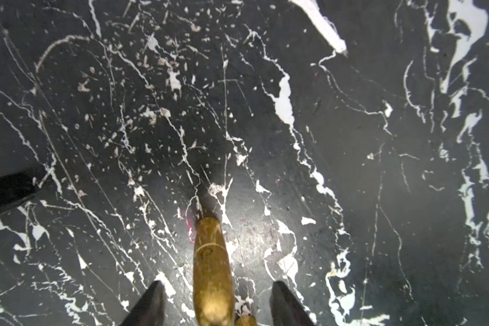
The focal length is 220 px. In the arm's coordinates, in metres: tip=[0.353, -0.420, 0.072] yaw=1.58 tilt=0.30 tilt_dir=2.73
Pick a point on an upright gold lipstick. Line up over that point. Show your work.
Upright gold lipstick: pixel (209, 256)
Going straight down, the gripper lands at: (221, 293)
Gap right in the picture: about -0.004 m
Gap up in the picture: about 0.009 m
Picture right, in the arm's axes = (cos(yaw), sin(yaw)) = (cos(1.58), sin(1.58)) = (-0.009, 1.000)
Picture up, in the arm's axes = (-sin(yaw), cos(yaw)) = (-1.000, -0.009)
Move = gap right * picture right + gap up * picture up = -0.004 * (-0.009, 1.000) + 0.009 * (-1.000, -0.009) = (-0.009, -0.004) m
New position = tip + move = (0.353, -0.420) + (-0.009, -0.004) = (0.344, -0.424) m
Length of the move = sqrt((-0.009)^2 + (-0.004)^2) = 0.010 m
Lined up before moving (within 0.02 m)? 0.010 < 0.02, so yes
